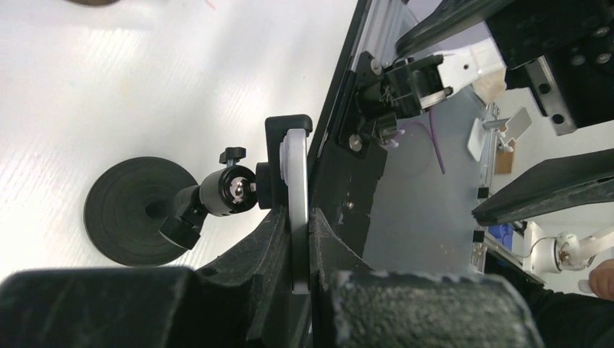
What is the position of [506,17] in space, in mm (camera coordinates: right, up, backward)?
(110, 90, -176)

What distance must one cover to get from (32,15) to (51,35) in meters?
0.02

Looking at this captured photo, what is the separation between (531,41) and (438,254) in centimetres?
58.4

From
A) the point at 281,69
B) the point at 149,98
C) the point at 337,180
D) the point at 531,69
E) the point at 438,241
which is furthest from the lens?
the point at 438,241

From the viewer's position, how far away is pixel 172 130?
1.173 feet

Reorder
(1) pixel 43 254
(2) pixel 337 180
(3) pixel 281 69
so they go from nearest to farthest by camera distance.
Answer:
1. (1) pixel 43 254
2. (3) pixel 281 69
3. (2) pixel 337 180

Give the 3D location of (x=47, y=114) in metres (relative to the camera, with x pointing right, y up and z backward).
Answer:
(-0.245, 0.058, -0.288)

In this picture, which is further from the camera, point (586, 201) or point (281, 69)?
point (281, 69)

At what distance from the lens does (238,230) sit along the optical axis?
399mm

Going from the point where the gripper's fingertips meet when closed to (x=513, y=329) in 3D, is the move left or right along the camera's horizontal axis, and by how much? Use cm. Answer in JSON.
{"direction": "right", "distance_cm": 2.4}

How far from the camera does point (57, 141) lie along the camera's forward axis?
291mm

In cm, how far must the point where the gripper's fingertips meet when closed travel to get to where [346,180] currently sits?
37.8

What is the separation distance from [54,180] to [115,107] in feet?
0.30

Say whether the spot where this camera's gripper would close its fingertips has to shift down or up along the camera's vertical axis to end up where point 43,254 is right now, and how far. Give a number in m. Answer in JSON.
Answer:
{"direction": "down", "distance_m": 0.052}

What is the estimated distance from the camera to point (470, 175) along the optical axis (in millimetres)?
811

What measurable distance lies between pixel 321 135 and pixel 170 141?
0.23m

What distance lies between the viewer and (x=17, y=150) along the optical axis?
0.898 ft

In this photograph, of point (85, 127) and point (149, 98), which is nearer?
point (85, 127)

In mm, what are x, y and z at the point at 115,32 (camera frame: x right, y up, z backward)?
(-208, 154, -330)

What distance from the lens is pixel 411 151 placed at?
650 mm

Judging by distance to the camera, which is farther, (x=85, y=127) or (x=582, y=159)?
(x=85, y=127)

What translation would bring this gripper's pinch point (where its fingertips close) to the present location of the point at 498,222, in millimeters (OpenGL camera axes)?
(96, -6, -3)

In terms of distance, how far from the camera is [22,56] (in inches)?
11.09

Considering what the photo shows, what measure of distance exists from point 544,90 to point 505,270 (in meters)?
0.88

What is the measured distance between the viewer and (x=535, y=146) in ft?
6.41

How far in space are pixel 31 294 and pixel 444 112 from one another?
2.681 ft

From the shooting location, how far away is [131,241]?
0.31m
